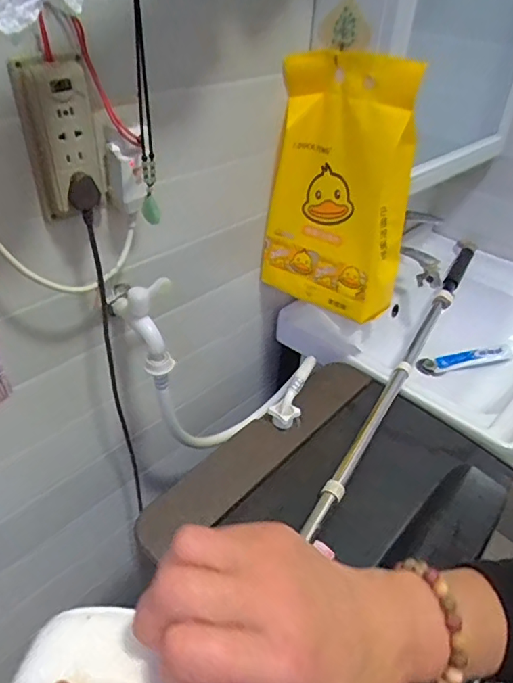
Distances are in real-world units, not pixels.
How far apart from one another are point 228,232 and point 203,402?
0.297 meters

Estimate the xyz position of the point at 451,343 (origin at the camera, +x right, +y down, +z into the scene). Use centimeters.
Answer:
(49.9, 0.6, 137.7)

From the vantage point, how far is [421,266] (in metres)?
1.092

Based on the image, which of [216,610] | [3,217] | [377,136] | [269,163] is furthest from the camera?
[269,163]

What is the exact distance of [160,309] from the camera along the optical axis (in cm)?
85.8

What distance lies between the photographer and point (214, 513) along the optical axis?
2.291ft

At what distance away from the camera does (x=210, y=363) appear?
92.4 centimetres

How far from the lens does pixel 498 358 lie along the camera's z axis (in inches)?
45.71

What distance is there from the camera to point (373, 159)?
73.4 cm

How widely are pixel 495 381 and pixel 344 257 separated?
61.4 cm

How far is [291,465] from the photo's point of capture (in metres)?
0.766

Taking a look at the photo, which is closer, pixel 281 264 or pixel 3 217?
pixel 3 217

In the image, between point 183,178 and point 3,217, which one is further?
point 183,178

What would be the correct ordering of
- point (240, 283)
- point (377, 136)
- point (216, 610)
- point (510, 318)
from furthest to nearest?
point (510, 318) > point (240, 283) > point (377, 136) > point (216, 610)

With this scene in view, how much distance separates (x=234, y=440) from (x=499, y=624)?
0.491 meters

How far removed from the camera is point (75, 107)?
512 mm

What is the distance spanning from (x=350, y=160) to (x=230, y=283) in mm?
270

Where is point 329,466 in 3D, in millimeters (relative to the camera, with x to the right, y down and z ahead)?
(107, 183, 783)

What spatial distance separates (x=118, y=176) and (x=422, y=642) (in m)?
0.518

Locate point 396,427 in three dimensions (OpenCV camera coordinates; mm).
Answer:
(208, 127, 799)

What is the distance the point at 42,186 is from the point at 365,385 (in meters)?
0.563

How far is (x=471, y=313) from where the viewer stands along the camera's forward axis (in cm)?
129.4

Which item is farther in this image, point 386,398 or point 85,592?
point 85,592
